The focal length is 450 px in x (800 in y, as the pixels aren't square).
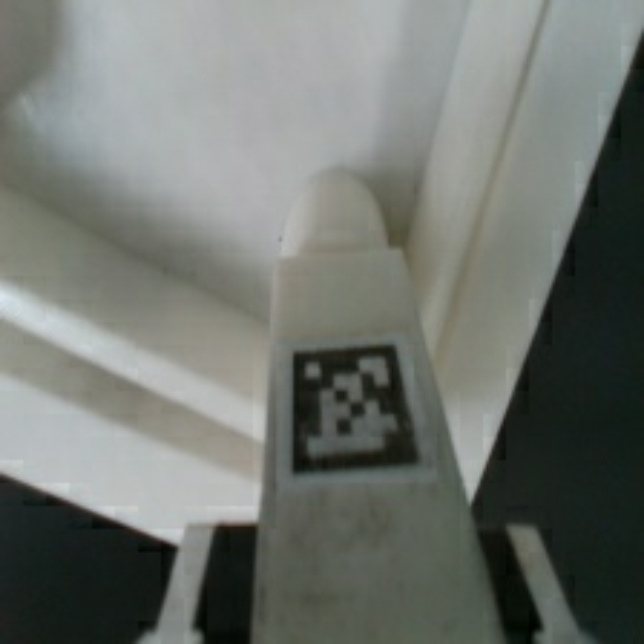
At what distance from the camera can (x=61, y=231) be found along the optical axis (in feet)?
0.44

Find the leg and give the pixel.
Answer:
(352, 432)

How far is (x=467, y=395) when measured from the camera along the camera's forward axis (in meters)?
0.12

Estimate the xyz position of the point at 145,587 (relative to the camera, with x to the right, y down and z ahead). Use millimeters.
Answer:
(-73, 62, 184)

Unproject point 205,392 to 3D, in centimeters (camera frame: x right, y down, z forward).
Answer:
(-3.3, 1.1, 12.3)

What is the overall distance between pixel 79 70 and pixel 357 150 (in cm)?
7.9

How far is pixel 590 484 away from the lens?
17.2 centimetres

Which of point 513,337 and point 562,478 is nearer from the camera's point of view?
point 513,337

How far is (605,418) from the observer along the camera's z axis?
165 millimetres

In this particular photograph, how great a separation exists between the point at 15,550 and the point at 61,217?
0.292ft

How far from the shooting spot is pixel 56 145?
0.13 m

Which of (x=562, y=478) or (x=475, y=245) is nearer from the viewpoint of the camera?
(x=475, y=245)

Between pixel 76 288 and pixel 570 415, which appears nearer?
pixel 76 288

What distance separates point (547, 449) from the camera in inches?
6.61

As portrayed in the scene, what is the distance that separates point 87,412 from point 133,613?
8.3 cm

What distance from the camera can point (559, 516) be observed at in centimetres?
17.6

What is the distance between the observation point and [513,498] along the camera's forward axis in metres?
0.17

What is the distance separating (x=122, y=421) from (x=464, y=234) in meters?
0.10
